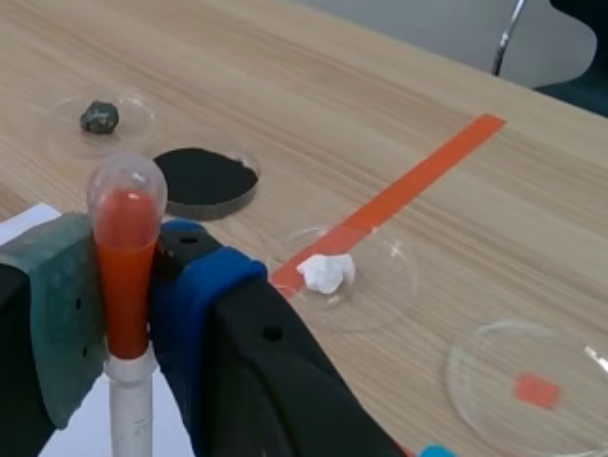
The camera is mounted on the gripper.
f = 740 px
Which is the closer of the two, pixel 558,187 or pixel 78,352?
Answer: Pixel 78,352
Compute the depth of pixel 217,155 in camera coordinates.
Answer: About 55.1 centimeters
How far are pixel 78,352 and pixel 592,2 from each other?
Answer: About 119.2 centimeters
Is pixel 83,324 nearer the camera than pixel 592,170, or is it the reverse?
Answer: Pixel 83,324
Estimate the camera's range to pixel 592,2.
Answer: About 115.0 centimeters
